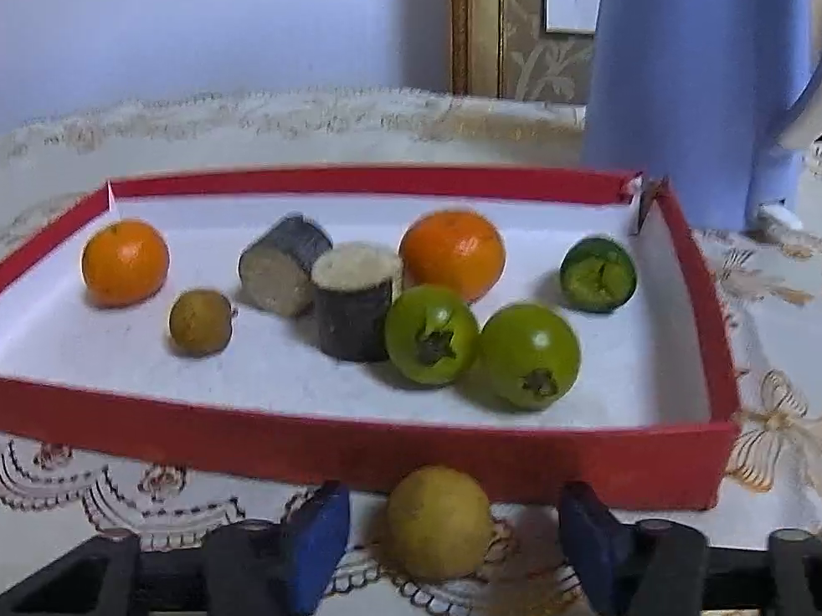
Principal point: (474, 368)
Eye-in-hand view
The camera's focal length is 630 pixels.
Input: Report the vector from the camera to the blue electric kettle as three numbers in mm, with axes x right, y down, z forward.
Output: 138, -140, 306
